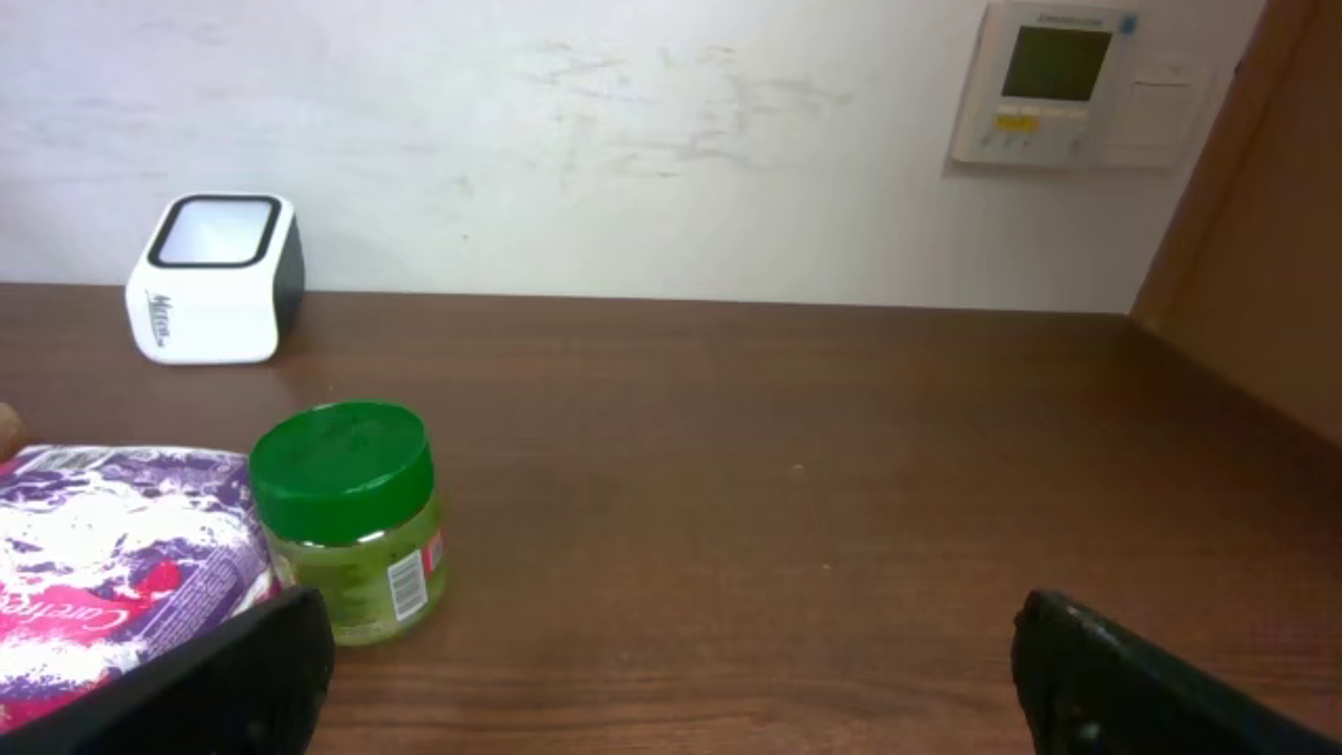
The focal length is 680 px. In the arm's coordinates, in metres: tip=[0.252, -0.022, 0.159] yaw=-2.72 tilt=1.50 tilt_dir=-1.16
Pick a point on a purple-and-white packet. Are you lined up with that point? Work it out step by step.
Purple-and-white packet: pixel (133, 542)
Going straight down, the gripper lands: below the image
Error right in the image ~ -0.186 m
Error up in the image ~ 0.117 m
Image right, in the arm's axes = (cos(yaw), sin(yaw)) = (cos(-2.72), sin(-2.72)) = (-0.912, -0.409)
Image up, in the arm's axes = (-sin(yaw), cos(yaw)) = (0.409, -0.912)
Move = error right * image right + error up * image up = -0.186 * (-0.912, -0.409) + 0.117 * (0.409, -0.912) = (0.217, -0.031) m
Goal = tip + move = (0.252, -0.022) + (0.217, -0.031) = (0.469, -0.053) m
Distance to move = sqrt(0.217**2 + (-0.031)**2) = 0.219 m
Lined up (within 0.02 m)? 0.219 >= 0.02, so no
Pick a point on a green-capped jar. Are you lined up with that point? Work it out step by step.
Green-capped jar: pixel (342, 462)
Going straight down, the gripper lands: below the image
Error right in the image ~ -0.118 m
Error up in the image ~ 0.145 m
Image right, in the arm's axes = (cos(yaw), sin(yaw)) = (cos(-2.72), sin(-2.72)) = (-0.912, -0.409)
Image up, in the arm's axes = (-sin(yaw), cos(yaw)) = (0.409, -0.912)
Move = error right * image right + error up * image up = -0.118 * (-0.912, -0.409) + 0.145 * (0.409, -0.912) = (0.167, -0.084) m
Goal = tip + move = (0.252, -0.022) + (0.167, -0.084) = (0.419, -0.106) m
Distance to move = sqrt(0.167**2 + (-0.084)**2) = 0.187 m
Lined up (within 0.02 m)? 0.187 >= 0.02, so no
